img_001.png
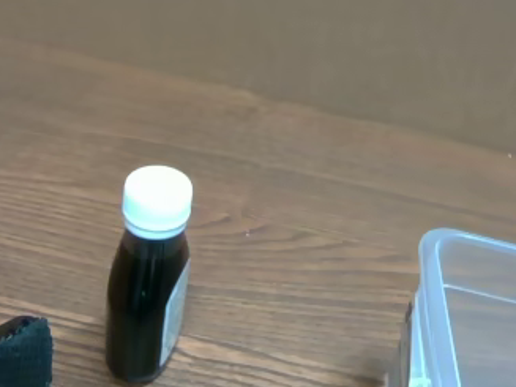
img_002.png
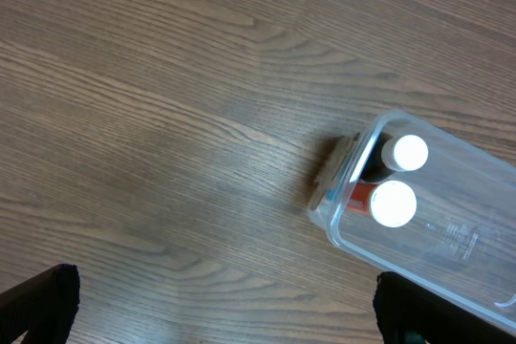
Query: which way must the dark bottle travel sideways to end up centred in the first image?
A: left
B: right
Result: B
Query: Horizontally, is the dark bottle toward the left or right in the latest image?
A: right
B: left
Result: A
